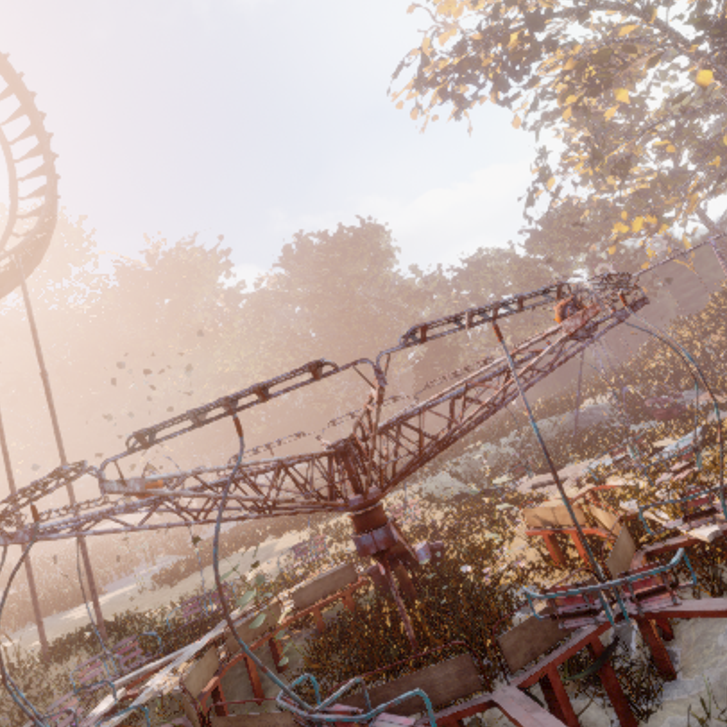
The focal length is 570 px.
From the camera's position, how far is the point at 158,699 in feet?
39.8

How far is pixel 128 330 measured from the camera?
222 ft

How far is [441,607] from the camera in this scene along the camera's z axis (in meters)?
10.5

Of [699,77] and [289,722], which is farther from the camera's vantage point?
[699,77]

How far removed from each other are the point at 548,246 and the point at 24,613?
54.6 meters

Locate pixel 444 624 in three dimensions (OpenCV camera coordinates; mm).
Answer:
(1293, 4184, 10244)

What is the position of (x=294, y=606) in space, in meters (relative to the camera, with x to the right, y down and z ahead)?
(-1.42, 4.68, 12.03)

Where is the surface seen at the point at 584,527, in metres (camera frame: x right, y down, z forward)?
(3.74, 2.69, 10.58)

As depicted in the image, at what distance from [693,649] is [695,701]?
0.74 meters

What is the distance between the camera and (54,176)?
66.9 ft

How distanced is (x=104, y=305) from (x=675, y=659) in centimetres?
7447

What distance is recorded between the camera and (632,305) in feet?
26.3

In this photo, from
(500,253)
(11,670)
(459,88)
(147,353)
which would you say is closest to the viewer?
(11,670)

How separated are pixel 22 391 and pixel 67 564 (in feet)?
62.4

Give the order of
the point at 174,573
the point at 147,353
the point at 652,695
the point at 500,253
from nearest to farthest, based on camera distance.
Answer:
the point at 652,695
the point at 174,573
the point at 147,353
the point at 500,253

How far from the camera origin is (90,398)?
61203 mm

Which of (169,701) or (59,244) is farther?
(59,244)

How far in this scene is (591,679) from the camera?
7.60m

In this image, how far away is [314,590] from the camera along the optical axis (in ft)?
40.3

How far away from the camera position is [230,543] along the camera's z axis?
31.8 meters

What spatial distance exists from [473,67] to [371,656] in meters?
31.7

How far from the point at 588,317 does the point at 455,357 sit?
154 ft

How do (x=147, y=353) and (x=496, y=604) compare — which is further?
(x=147, y=353)
